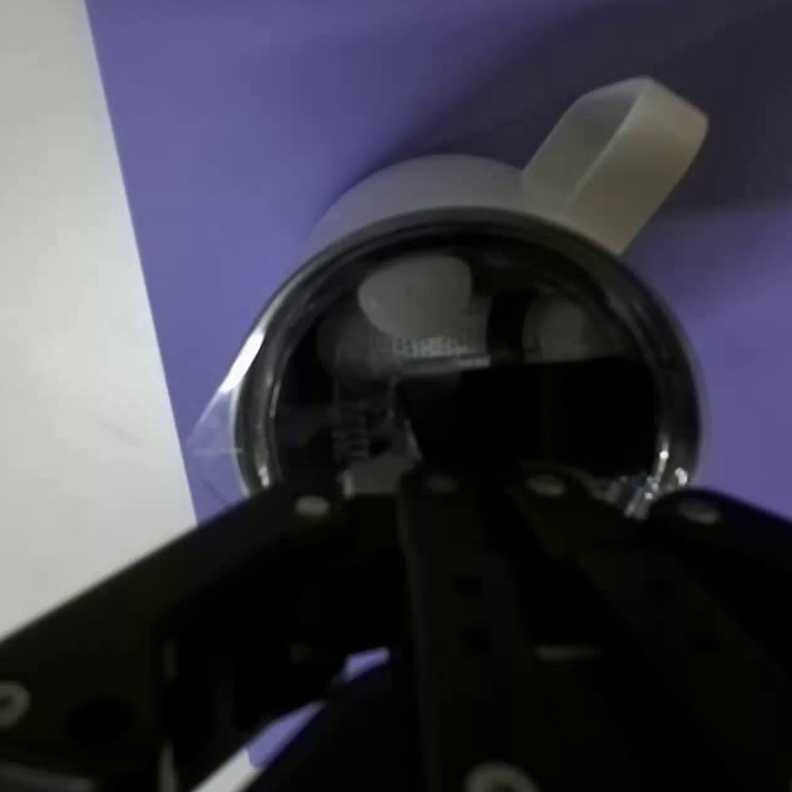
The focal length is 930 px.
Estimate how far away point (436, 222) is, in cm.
16.8
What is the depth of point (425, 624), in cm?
9.2
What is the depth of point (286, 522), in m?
0.116
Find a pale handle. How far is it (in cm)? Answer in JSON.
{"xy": [604, 171], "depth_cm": 17.1}
